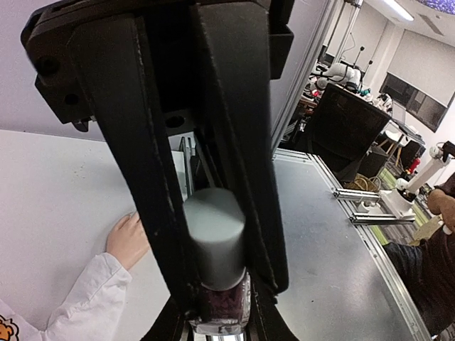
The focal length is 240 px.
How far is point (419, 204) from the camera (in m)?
2.915
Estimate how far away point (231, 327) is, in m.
0.068
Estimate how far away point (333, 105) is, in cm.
142.7
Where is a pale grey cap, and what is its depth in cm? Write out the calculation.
Position in the image: (214, 235)
Edges: (196, 244), (243, 232)
Size in the image = √((243 − 196)² + (244 − 232)²) = 49 px
Physical size ≈ 1.2 cm
Depth = focal length × physical size ÷ size in the image = 240 × 1.2 ÷ 49 = 5.9 cm
